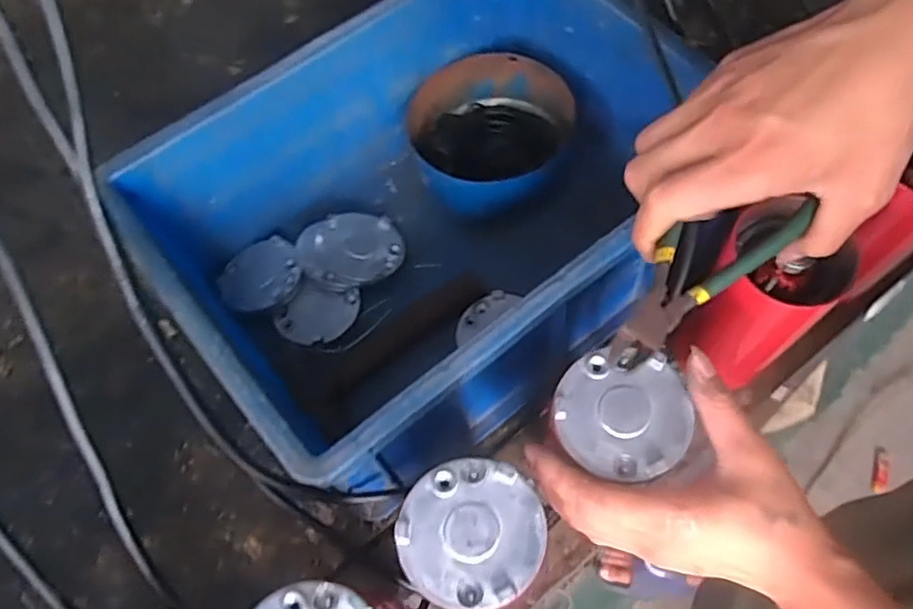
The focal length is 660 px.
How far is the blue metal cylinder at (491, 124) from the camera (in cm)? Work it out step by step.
Endpoints: (404, 122), (576, 122)
Actual size ≈ 15.5 cm
Size in the image = 576 − 404 = 172 px
Depth = focal length × actual size / size in the image = 660 × 15.5 / 172 = 59.5 cm
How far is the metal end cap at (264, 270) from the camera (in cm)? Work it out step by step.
Endpoints: (218, 277), (301, 277)
Actual size ≈ 7.2 cm
Size in the image = 301 − 218 = 83 px
Depth = focal length × actual size / size in the image = 660 × 7.2 / 83 = 57.3 cm
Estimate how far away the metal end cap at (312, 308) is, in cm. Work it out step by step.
Endpoints: (274, 314), (359, 314)
Actual size ≈ 7.3 cm
Size in the image = 359 − 274 = 85 px
Depth = focal length × actual size / size in the image = 660 × 7.3 / 85 = 56.7 cm
